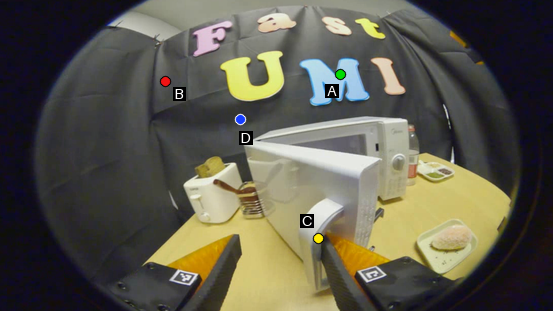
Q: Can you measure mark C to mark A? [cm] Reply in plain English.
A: The distance from mark C to mark A is 95.9 centimeters.
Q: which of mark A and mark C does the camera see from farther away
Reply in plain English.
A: Between mark C and mark A, the one that lies farther from the camera is mark A.
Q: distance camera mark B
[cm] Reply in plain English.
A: The scene depth at mark B is 74.2 centimeters.
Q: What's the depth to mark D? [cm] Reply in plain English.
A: Seen from the camera, mark D lies at a depth of 79.7 centimeters.
